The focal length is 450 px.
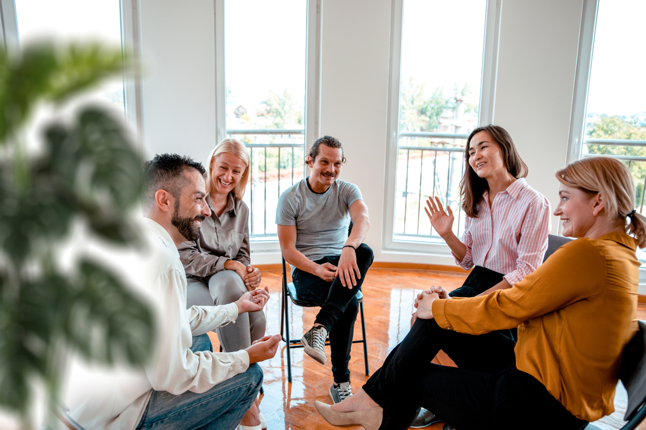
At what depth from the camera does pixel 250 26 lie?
3832 mm

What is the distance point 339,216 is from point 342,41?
6.75 ft

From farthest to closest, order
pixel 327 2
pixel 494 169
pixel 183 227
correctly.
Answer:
pixel 327 2 > pixel 494 169 > pixel 183 227

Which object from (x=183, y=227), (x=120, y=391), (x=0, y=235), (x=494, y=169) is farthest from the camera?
(x=494, y=169)

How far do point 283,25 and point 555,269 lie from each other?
3386 mm

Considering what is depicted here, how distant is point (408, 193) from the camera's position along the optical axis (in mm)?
4344

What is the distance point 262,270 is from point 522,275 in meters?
2.58

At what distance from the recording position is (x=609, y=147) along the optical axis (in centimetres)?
368

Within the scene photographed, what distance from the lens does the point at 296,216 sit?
2.40 metres

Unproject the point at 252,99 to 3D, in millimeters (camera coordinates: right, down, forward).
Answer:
(-621, -1020, 3943)

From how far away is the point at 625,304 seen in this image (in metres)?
1.14

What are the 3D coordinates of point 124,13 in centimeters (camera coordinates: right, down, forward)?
(-150, -152, 338)

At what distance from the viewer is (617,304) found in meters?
1.13

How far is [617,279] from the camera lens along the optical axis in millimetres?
1140

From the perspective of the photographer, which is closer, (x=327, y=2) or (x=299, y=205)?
(x=299, y=205)

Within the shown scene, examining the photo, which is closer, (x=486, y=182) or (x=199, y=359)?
(x=199, y=359)

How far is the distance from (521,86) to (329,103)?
1597mm

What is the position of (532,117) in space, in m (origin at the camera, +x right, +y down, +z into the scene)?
(1.74, -0.81, 3.71)

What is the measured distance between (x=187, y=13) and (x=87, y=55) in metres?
3.73

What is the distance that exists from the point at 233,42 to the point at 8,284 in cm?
387

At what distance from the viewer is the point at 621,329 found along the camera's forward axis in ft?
3.74

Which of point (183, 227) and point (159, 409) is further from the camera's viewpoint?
point (183, 227)

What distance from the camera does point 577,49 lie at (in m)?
3.55
